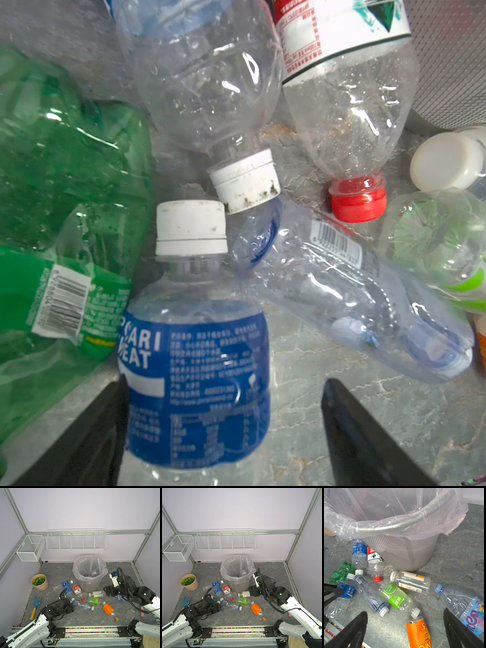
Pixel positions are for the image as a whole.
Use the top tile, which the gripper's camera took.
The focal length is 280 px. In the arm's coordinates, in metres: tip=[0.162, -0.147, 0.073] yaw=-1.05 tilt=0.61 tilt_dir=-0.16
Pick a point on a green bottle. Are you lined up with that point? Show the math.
Green bottle: at (3, 212)
Spot straight below the gripper: (215, 400)
Error right in the picture ≈ -0.068 m
Error up in the picture ≈ 0.061 m
Picture right, in the arm's axes = (cos(yaw), sin(yaw)) = (cos(-1.05), sin(-1.05)) = (0.498, -0.867)
Picture up, in the arm's axes = (-sin(yaw), cos(yaw)) = (0.867, 0.498)
Move = error right · picture right + error up · picture up = -0.068 · (0.498, -0.867) + 0.061 · (0.867, 0.498) = (0.019, 0.089) m
Target = tip + move = (0.162, -0.147) + (0.019, 0.089) = (0.181, -0.058) m
Length of the move = √(0.019² + 0.089²) = 0.091 m
Lined up (within 0.02 m)? 0.091 ≥ 0.02, so no
